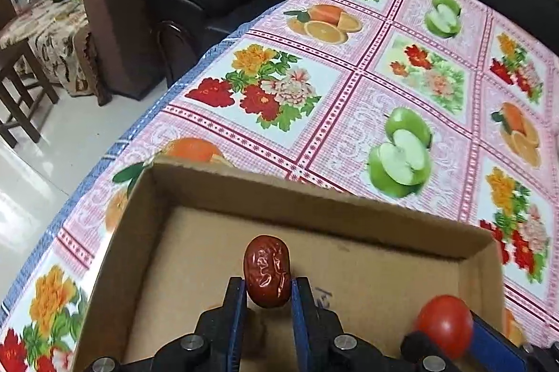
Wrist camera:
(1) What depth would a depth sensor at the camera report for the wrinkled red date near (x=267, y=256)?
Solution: About 12.0 cm from the camera.
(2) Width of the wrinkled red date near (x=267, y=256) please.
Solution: Maybe 1.9 cm.
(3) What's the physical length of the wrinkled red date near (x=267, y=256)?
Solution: Maybe 3.1 cm.
